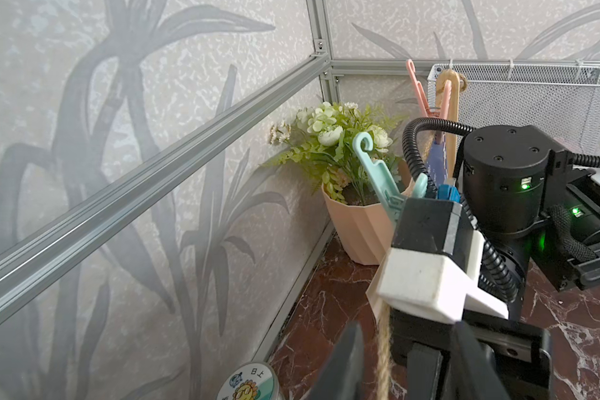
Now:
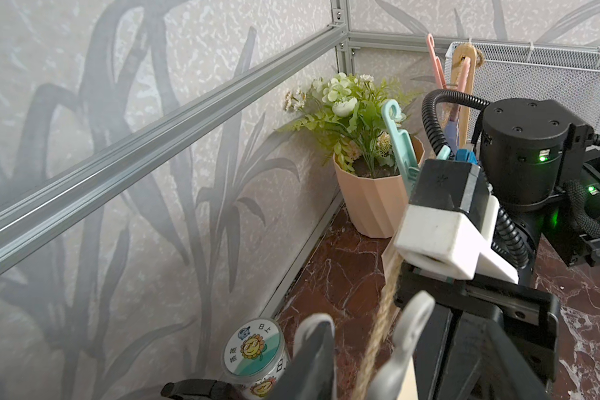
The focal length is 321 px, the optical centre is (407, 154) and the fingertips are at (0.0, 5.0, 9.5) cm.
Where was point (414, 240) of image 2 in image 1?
[397, 288]
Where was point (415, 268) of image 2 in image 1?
[403, 312]
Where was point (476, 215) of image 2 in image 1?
[460, 256]
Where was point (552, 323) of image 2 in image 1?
[544, 360]
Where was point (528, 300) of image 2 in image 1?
[519, 336]
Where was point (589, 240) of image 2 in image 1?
[577, 265]
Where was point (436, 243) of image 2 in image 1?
[421, 290]
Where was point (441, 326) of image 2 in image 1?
[431, 371]
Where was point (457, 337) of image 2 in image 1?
[447, 383]
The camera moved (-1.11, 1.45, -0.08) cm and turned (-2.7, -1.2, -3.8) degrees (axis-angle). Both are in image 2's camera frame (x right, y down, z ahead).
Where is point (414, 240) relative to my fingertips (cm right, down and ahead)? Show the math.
Same point in image 1: (397, 288)
Lens distortion: small, but non-square pixels can throw off triangulation
Estimated depth ≈ 14.3 cm
Right of the camera ≈ 0.3 cm
Down from the camera ≈ 3.6 cm
From the fingertips = (right, down, depth) − fingertips = (0.3, 3.6, 14.3) − (0.0, 5.0, 9.5) = (0.3, -1.4, 4.8) cm
Between the fingers? no
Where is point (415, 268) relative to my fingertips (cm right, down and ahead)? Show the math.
Same point in image 1: (403, 312)
Lens distortion: small, but non-square pixels can throw off triangulation
Estimated depth ≈ 21.2 cm
Right of the camera ≈ 0.6 cm
Down from the camera ≈ 7.1 cm
From the fingertips = (right, down, depth) − fingertips = (0.6, 7.1, 21.2) − (0.0, 5.0, 9.5) = (0.6, 2.1, 11.7) cm
Between the fingers? no
